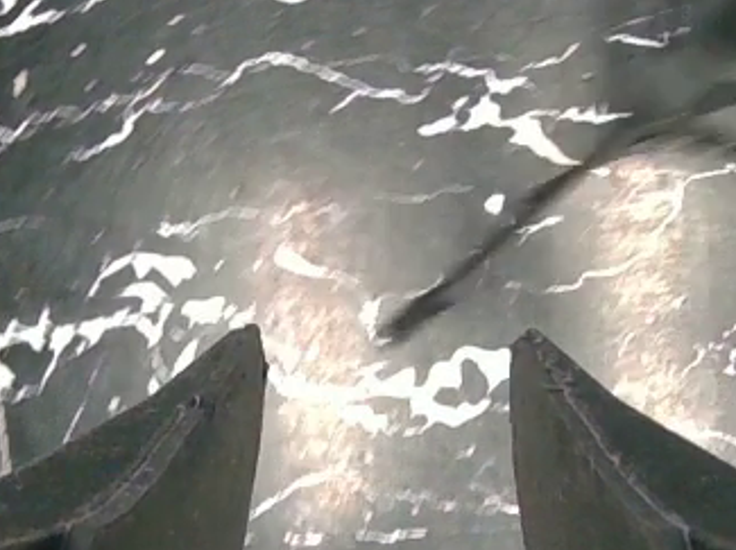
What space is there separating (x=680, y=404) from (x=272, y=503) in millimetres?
148

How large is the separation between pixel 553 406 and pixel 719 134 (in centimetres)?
21.3

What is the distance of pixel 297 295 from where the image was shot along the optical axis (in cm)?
31.9

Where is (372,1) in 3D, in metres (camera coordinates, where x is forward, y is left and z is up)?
(0.305, -0.002, 0.095)

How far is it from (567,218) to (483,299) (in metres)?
0.040

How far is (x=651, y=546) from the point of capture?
69 mm

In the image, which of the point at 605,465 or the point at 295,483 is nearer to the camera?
the point at 605,465

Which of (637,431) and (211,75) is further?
(211,75)

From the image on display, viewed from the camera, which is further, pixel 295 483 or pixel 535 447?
pixel 295 483

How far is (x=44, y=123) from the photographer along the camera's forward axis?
0.331 metres

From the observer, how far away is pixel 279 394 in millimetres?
324

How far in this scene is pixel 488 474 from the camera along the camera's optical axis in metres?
0.313

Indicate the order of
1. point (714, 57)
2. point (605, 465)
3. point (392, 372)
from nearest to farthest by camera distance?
point (605, 465), point (714, 57), point (392, 372)

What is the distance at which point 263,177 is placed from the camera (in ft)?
1.042

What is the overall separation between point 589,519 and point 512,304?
21.9cm

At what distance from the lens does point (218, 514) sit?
4.56 inches

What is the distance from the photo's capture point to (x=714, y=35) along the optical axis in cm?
28.6

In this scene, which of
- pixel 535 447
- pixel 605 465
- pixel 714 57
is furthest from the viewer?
pixel 714 57

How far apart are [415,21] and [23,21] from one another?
0.147m

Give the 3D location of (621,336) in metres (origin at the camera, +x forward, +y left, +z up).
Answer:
(0.300, -0.086, -0.021)

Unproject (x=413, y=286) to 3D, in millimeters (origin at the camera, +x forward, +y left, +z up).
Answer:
(312, -16, -4)

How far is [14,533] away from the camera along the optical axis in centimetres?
6.9
